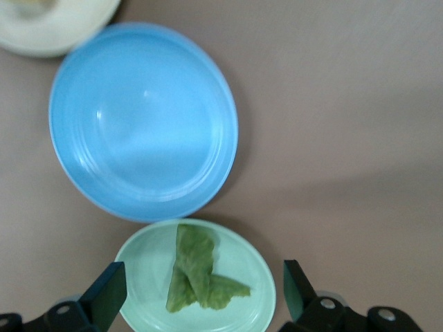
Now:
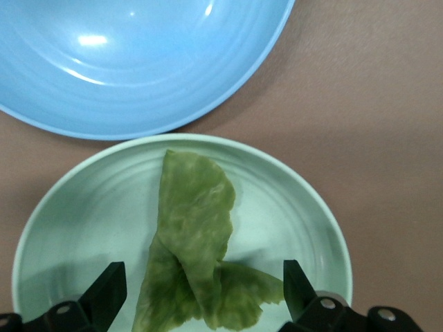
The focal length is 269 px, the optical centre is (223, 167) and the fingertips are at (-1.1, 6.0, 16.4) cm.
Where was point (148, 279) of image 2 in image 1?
[172, 283]
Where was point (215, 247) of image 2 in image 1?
[203, 270]
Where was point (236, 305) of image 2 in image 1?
[216, 297]
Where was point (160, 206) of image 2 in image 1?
[176, 250]
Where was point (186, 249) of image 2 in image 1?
[189, 271]
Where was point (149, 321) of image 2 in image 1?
[173, 303]
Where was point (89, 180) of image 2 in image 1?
[142, 240]
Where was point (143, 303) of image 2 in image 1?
[170, 294]
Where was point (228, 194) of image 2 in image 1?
[210, 245]
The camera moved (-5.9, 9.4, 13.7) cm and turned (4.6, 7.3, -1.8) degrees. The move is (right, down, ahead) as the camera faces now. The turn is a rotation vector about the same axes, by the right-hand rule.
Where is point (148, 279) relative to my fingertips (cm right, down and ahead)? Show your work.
Same point in image 1: (172, 283)
Lens distortion: small, but the point shifts too little to triangulate reliably
Estimated depth ~ 15.0 cm
Right of the camera = (x - centre x) * depth / focal length = (148 - 223) * 15.0 / 269 = -4.2 cm
Down from the camera = (y - centre y) * depth / focal length = (279 - 167) * 15.0 / 269 = 6.2 cm
From the fingertips = (right, down, depth) - fingertips = (-4.2, 6.2, 15.0) - (-1.1, 6.0, 16.4) = (-3.1, 0.2, -1.4) cm
Between the fingers? maybe
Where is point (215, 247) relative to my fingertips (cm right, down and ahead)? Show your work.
Same point in image 1: (203, 270)
Lens distortion: small
Corrected for the turn = (203, 270) rotated by (-4.6, -7.3, 1.8) degrees = (163, 297)
Shift in x = 163 - 215 = -52 px
Pixels from centre = 163 - 223 = -60 px
Depth = (focal length * move right - pixels from centre * move ahead) / shift = (269 * (-5.9) - (-60) * 13.7) / (-52) = (-1587.1 - (-822)) / (-52) = -765.1 / (-52) = 14.7 cm
Right of the camera = (x - centre x) * depth / focal length = (215 - 223) * 14.7 / 269 = -0.4 cm
Down from the camera = (y - centre y) * depth / focal length = (247 - 167) * 14.7 / 269 = 4.4 cm
From the fingertips = (right, down, depth) - fingertips = (-0.4, 4.4, 14.7) - (-1.1, 6.0, 16.4) = (0.7, -1.6, -1.7) cm
Between the fingers? maybe
